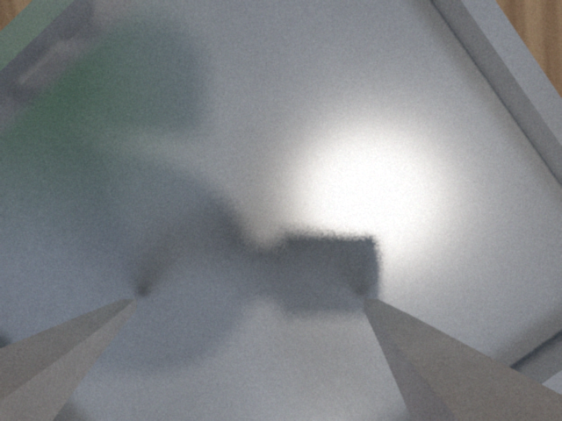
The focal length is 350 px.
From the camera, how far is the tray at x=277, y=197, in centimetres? Maybe 11.7 cm.
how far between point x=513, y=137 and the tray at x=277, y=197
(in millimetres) Looks like 78 mm.
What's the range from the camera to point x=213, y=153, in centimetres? About 11.5 cm from the camera.
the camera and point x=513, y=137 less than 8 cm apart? No.
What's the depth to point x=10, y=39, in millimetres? 99 mm from the camera.
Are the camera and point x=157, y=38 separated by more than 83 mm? Yes.
